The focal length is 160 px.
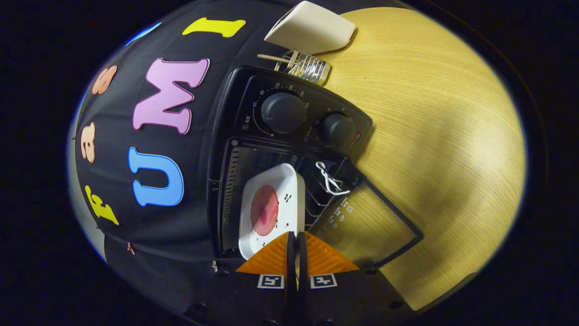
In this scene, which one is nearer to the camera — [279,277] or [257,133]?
[279,277]

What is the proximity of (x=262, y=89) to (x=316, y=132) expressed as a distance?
7.3 centimetres

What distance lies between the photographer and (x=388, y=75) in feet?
0.594

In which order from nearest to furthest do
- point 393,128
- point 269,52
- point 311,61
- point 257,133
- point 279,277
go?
point 279,277 < point 257,133 < point 393,128 < point 311,61 < point 269,52

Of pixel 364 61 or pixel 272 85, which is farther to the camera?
pixel 364 61

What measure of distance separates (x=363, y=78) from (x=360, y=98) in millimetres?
50

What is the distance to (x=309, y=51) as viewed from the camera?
0.315 meters

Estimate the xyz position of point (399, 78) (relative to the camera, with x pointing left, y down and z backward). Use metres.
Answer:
(-0.166, -0.154, -0.163)

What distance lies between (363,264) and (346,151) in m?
0.207

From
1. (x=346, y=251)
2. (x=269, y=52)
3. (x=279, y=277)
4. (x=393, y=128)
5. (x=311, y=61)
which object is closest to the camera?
(x=279, y=277)

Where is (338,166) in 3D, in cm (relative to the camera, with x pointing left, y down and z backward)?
(-6.6, 0.6, -20.3)

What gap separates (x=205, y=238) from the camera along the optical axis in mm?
722

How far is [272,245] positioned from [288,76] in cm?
15.9

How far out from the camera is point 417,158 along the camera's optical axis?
0.149 meters

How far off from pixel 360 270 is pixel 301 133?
0.137 m

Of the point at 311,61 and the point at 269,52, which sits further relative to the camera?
the point at 269,52

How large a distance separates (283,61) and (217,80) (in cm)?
33.9

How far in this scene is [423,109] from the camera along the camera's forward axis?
13.7 centimetres

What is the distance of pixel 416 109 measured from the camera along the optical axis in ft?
0.486

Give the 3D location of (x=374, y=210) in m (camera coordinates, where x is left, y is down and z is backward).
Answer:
(-0.121, 0.078, -0.193)

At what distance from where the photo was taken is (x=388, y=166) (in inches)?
7.32

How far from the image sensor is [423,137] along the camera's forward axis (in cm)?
14.2

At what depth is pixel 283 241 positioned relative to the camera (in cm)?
11.7
